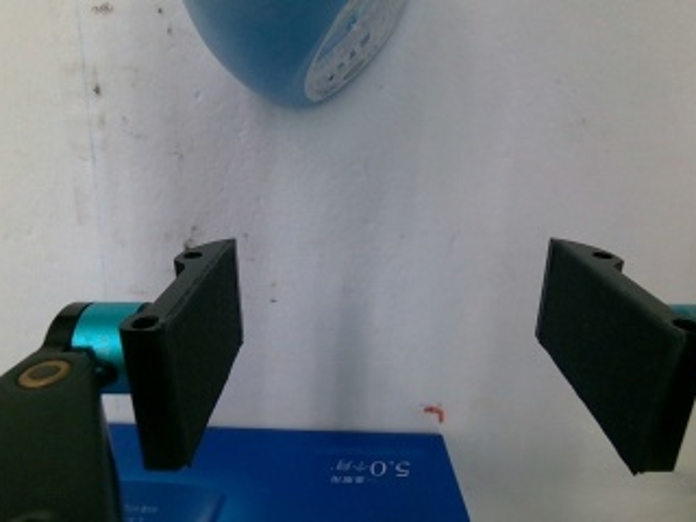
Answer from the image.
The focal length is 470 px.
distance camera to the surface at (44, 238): 21 cm.
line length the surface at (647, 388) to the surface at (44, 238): 23 cm.
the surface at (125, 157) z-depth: 20 cm.
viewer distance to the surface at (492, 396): 22 cm.
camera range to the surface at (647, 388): 7 cm.
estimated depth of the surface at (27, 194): 21 cm.
